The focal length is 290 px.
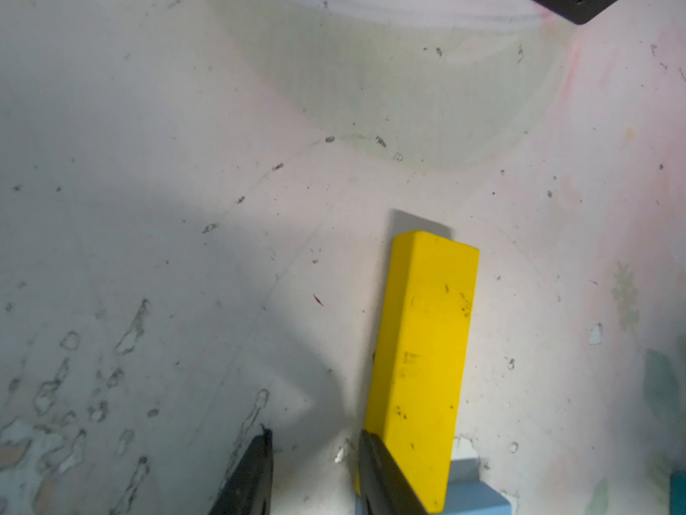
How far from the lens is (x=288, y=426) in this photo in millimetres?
95

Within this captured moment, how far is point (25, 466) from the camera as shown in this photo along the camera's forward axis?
0.225 ft

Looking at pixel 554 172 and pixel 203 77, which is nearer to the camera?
pixel 203 77

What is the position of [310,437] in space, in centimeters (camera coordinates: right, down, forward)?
(-1.2, 5.9, 9.8)

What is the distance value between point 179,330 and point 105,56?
78 millimetres

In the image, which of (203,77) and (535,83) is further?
(535,83)

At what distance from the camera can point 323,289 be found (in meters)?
0.10

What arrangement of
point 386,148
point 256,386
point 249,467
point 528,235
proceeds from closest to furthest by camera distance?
1. point 249,467
2. point 256,386
3. point 386,148
4. point 528,235

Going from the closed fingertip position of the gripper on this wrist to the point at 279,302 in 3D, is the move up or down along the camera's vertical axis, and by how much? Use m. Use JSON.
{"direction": "up", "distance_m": 0.040}

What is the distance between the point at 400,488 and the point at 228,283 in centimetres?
7.0

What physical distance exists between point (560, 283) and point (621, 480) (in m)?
0.11

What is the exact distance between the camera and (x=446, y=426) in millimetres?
103

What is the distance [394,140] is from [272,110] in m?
0.05

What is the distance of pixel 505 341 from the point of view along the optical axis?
0.13 m

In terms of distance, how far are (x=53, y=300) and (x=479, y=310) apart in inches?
5.89

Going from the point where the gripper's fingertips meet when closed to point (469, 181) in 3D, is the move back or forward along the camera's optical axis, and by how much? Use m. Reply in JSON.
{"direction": "forward", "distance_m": 0.036}

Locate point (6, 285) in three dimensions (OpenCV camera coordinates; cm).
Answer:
(-9.0, 0.7, 6.9)

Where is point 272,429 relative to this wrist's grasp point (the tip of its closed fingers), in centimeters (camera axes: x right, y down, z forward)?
(-1.6, 0.0, 0.1)

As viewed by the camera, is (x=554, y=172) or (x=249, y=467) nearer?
(x=249, y=467)

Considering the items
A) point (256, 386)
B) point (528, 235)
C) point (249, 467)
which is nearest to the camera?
point (249, 467)

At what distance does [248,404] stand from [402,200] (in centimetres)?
8.9

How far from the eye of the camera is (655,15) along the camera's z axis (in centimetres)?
18.4

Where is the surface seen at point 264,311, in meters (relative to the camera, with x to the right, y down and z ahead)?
(-0.027, 0.017, 0.094)

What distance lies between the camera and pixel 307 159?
10.2 cm

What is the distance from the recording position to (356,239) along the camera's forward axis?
108mm

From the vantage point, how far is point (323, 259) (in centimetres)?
10.3

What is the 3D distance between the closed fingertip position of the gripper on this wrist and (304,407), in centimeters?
0.9
